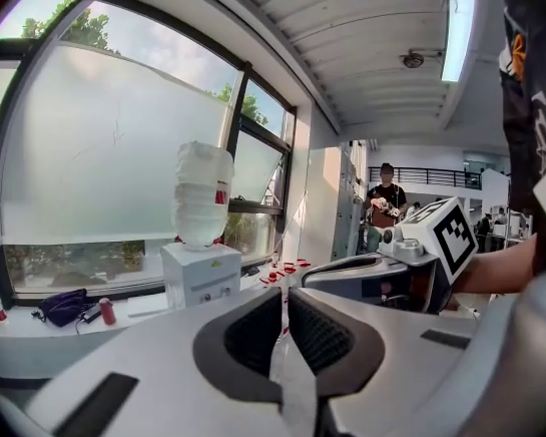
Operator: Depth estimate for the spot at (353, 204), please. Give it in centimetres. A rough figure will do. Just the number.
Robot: 206
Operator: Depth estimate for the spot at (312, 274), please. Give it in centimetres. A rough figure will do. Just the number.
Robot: 16
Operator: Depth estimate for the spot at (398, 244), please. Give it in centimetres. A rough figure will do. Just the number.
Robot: 14
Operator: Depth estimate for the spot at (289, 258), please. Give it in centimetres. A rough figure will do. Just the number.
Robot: 194
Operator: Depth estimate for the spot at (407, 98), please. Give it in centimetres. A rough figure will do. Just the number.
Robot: 132
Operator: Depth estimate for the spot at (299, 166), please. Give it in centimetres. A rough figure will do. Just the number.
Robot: 186
